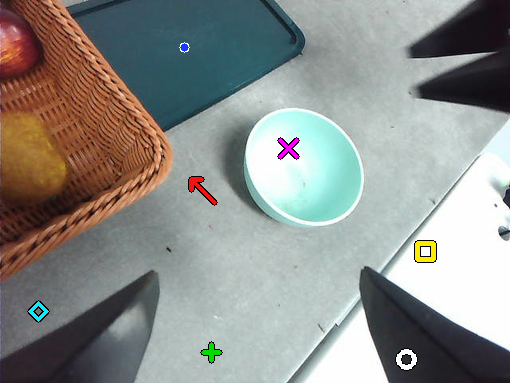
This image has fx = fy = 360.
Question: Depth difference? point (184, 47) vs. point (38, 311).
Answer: 13.0cm

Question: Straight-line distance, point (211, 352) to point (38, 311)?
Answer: 13.5cm

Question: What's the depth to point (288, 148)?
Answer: 40.3cm

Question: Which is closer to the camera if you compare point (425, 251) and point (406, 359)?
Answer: point (406, 359)

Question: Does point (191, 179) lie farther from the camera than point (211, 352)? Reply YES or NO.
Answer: YES

